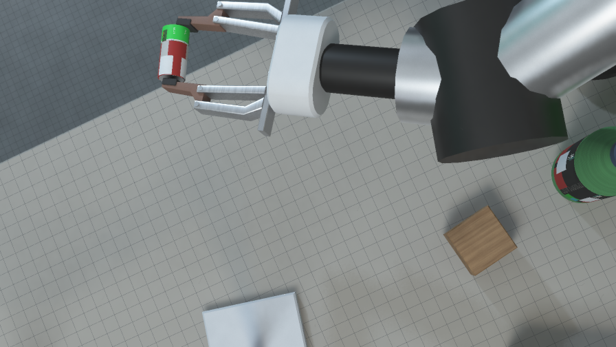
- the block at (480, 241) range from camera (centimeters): 85.7
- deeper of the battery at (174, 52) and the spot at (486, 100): battery at (174, 52)
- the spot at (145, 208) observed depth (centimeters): 94.9
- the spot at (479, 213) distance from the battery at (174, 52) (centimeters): 34.6
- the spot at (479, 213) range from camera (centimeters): 85.9
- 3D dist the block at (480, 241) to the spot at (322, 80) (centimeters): 25.7
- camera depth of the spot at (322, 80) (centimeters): 72.6
